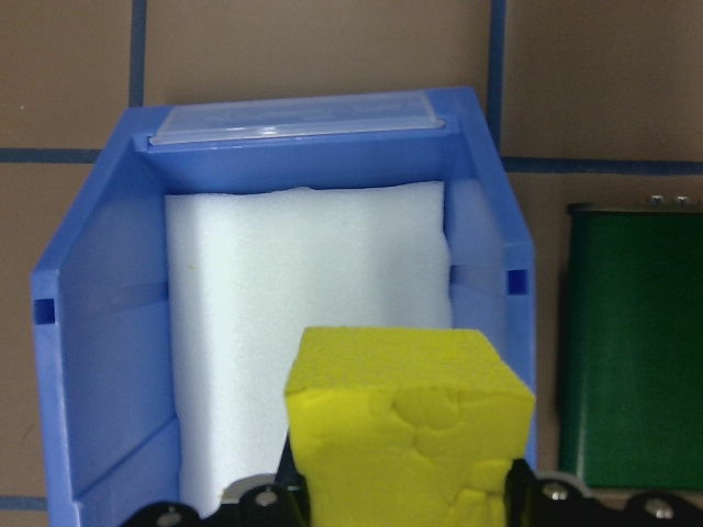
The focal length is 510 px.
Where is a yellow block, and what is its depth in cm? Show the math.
Pixel: (409, 417)
Endpoints: (290, 427), (528, 427)
Size in the image = 528 − 290 = 238 px
Actual size ≈ 5.7 cm
Distance = focal length × actual size / size in the image = 510 × 5.7 / 238 = 12.2 cm
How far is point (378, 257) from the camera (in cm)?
30.7
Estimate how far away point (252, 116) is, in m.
0.284
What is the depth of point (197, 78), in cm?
33.7
